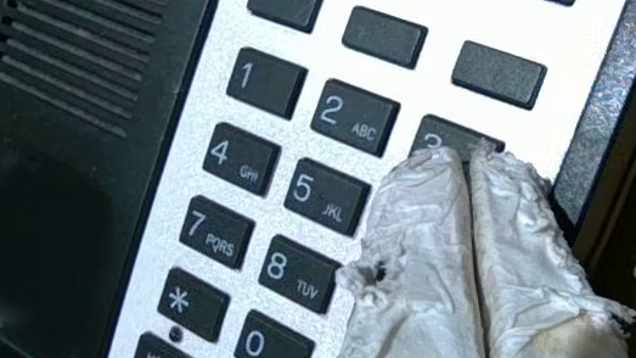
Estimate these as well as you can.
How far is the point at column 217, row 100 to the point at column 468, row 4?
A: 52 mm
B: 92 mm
A
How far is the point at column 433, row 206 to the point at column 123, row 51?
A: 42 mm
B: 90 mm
B
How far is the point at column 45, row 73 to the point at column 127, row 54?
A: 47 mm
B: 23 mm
B
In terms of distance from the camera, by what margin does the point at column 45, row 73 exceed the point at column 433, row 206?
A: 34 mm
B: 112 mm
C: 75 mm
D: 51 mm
C
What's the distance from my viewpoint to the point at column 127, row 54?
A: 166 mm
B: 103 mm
A
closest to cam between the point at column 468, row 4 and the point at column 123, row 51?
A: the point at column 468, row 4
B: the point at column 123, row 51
A
